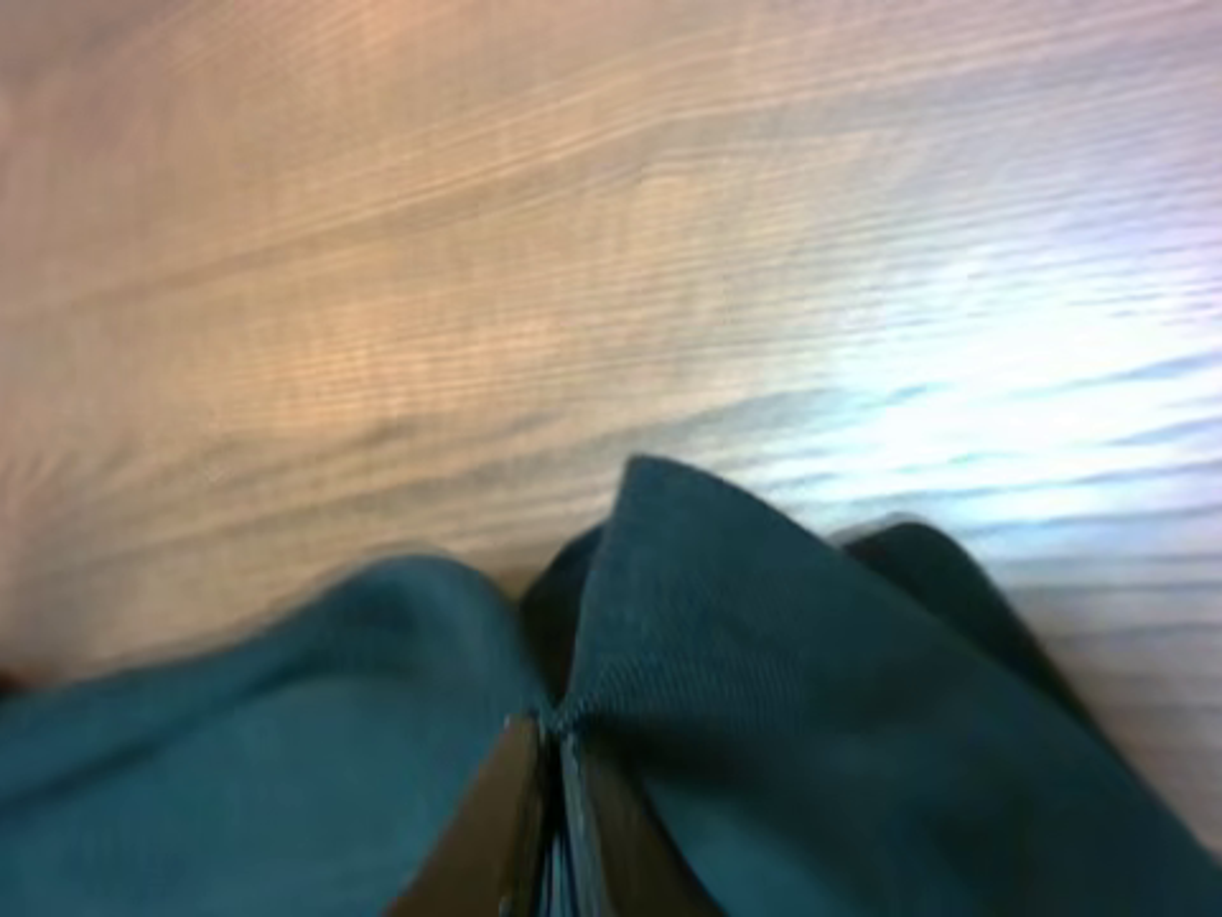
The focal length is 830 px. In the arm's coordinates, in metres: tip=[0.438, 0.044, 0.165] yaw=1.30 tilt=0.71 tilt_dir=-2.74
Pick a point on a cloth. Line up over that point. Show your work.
Cloth: pixel (828, 704)
Going straight down, the gripper lands at: (831, 628)
Offset right in the image ≈ 0.006 m
Offset up in the image ≈ -0.015 m
Image right, in the arm's axes = (cos(yaw), sin(yaw)) = (cos(1.30), sin(1.30)) = (0.267, 0.964)
Image up, in the arm's axes = (-sin(yaw), cos(yaw)) = (-0.964, 0.267)
Move = offset right × image right + offset up × image up = 0.006 × (0.267, 0.964) + (-0.015) × (-0.964, 0.267) = (0.016, 0.002) m
New position = tip + move = (0.438, 0.044) + (0.016, 0.002) = (0.454, 0.046) m
Distance to move = √(0.016² + 0.002²) = 0.016 m
Lined up before the move (within 0.02 m)? 0.016 < 0.02, so yes
